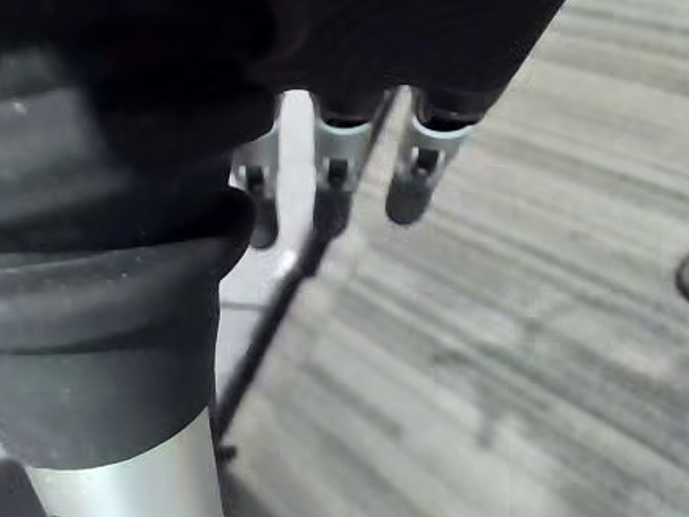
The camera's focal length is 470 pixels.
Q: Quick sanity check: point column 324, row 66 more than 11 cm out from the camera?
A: nope
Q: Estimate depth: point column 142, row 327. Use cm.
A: 5.8 cm
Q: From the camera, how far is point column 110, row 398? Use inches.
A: 2.4 in
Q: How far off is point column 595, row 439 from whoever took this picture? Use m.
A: 0.532 m
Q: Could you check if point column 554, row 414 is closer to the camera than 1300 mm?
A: yep
